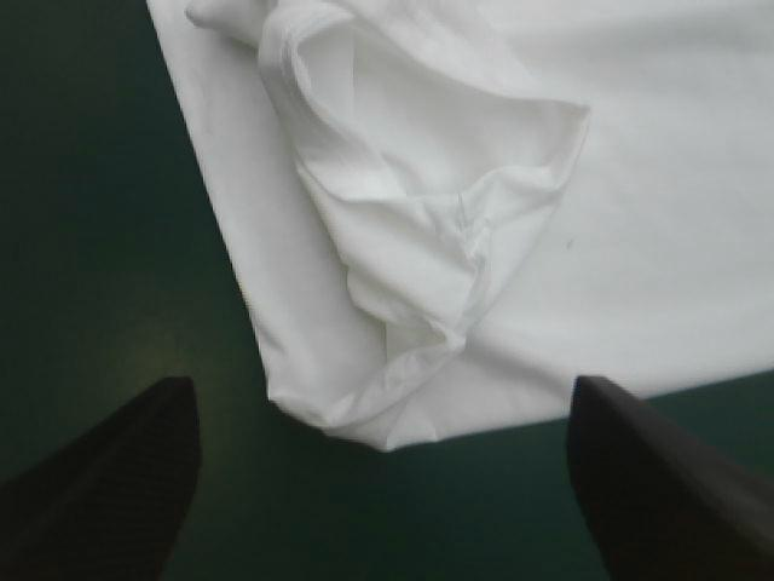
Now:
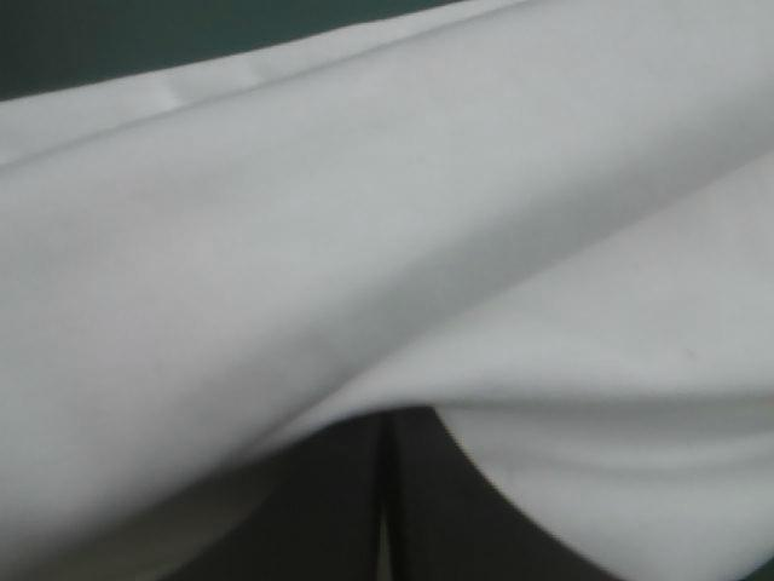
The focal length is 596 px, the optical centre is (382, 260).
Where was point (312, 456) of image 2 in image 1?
on the gripper
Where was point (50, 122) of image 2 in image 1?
out of view
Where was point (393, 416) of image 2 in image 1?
on the gripper
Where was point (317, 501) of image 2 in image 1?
on the gripper
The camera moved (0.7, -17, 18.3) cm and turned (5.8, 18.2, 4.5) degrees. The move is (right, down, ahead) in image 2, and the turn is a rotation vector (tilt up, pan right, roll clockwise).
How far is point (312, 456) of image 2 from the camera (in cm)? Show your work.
In image 1: it moves with the camera, so can't triangulate
Depth ≈ 8.6 cm
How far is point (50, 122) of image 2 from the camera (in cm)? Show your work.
In image 1: out of view, so can't triangulate
Depth ≈ 11.4 cm
